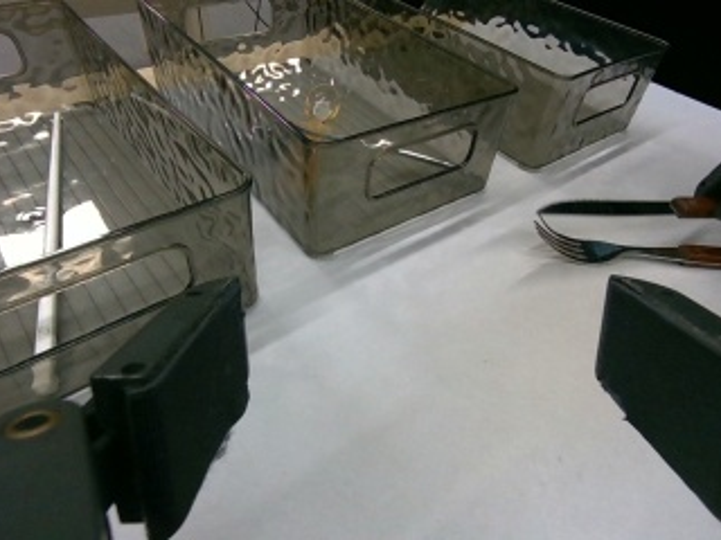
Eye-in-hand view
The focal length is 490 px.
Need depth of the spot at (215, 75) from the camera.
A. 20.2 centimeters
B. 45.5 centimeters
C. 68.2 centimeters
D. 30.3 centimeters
D
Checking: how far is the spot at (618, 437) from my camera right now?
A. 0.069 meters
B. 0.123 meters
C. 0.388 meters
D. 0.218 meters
D
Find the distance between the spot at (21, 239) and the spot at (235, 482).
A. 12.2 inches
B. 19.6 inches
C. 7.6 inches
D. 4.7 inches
C
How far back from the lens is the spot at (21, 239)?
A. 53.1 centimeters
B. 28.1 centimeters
B
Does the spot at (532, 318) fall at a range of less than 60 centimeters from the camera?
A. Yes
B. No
A
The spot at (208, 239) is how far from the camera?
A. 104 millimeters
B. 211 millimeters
B
